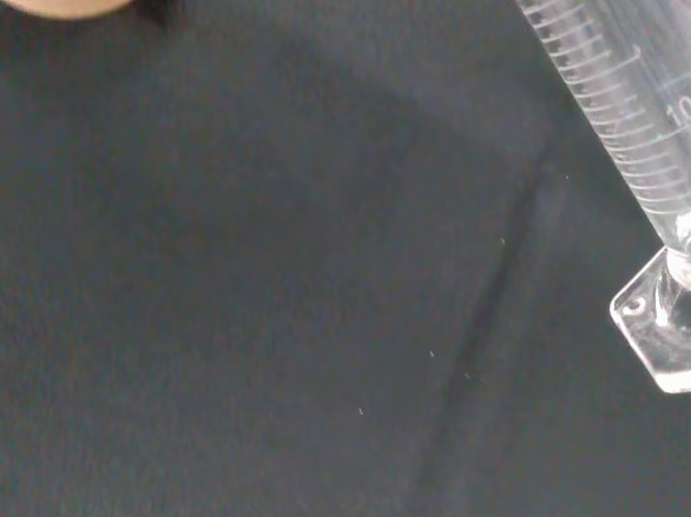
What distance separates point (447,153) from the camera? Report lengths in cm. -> around 30.7 cm
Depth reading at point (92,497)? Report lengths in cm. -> around 25.5 cm
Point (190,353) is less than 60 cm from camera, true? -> yes
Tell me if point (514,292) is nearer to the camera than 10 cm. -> no
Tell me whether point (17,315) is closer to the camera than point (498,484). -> yes
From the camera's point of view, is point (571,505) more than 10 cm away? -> yes
